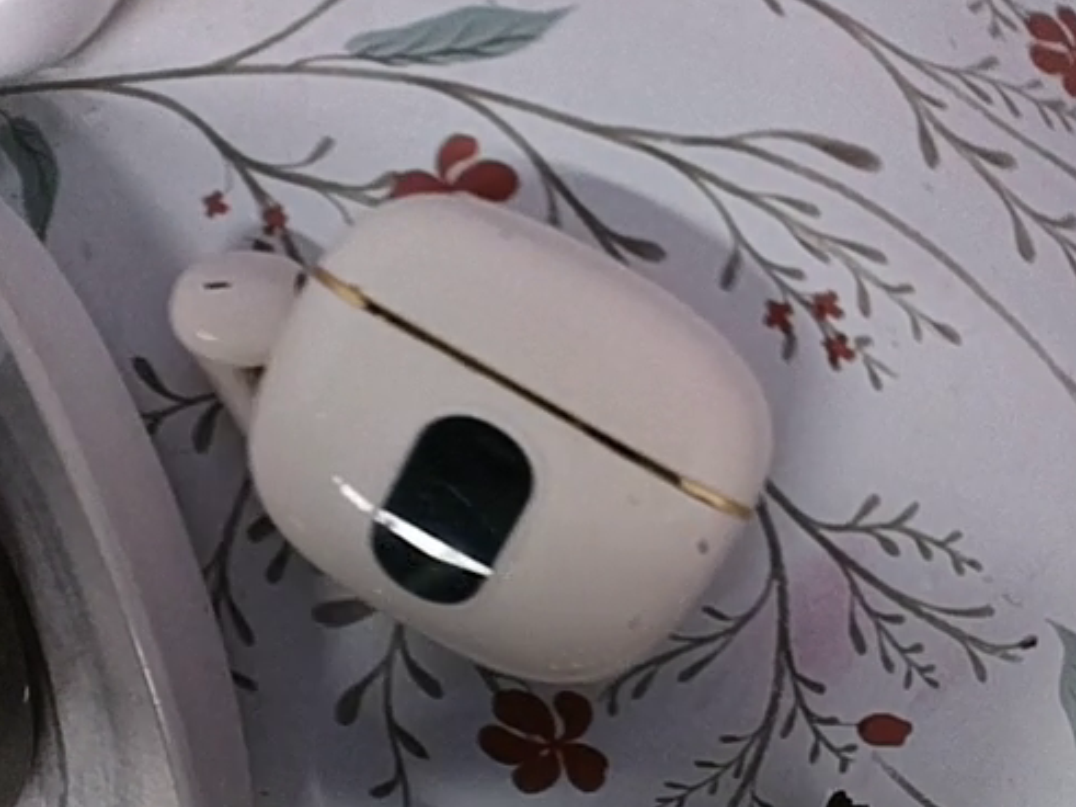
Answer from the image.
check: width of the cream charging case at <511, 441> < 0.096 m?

yes

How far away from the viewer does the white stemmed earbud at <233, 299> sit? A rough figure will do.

0.08 m

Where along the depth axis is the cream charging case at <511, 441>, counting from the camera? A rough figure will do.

0.07 m

